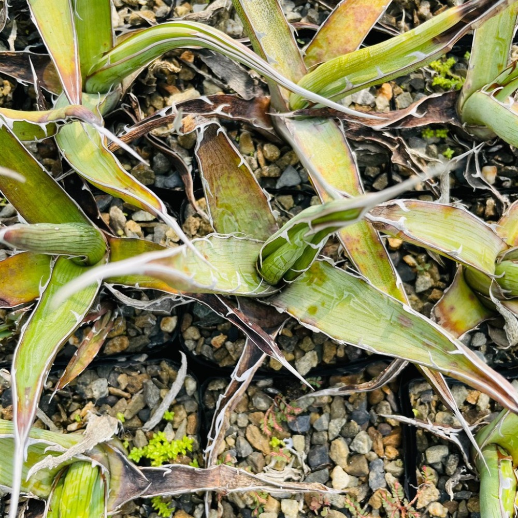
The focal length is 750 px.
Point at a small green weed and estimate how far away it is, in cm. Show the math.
Location: (161, 449)
Endpoints: (128, 456), (192, 444)
Span in the image = sqrt((192 - 128)^2 + (456 - 444)^2) = 65 px
True span: about 2.1 cm
Depth = focal length * true span / span in the image = 750 * 2.1 / 65 = 24.2 cm
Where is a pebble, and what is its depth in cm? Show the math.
Location: (340, 452)
Endpoints: (338, 437), (342, 467)
Span in the image = sqrt((342 - 338)^2 + (467 - 437)^2) = 30 px
True span: about 1.0 cm
Depth = focal length * true span / span in the image = 750 * 1.0 / 30 = 25.0 cm
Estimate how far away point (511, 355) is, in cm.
26.1
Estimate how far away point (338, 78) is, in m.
0.219
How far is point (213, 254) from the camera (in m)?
0.210
